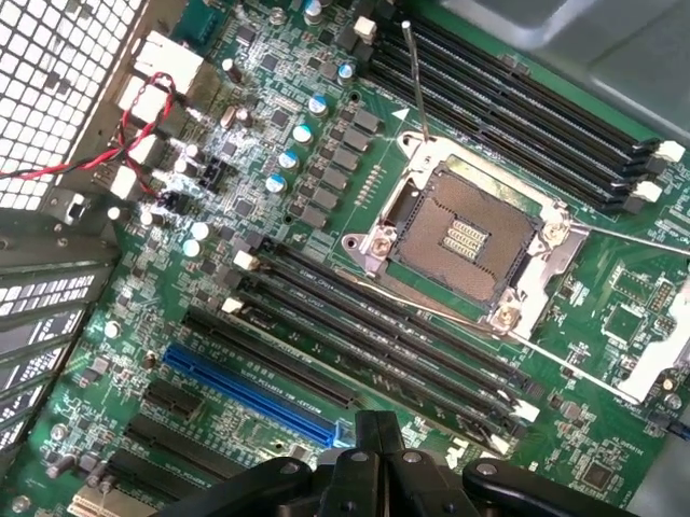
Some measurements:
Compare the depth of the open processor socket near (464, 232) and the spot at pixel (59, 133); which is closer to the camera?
spot at pixel (59, 133)

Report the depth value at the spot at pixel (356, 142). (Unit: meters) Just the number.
0.198

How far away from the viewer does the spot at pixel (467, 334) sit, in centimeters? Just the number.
21.2

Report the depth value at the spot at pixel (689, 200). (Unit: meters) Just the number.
0.210

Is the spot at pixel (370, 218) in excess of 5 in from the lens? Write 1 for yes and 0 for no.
1

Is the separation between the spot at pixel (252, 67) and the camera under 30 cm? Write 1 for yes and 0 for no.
1

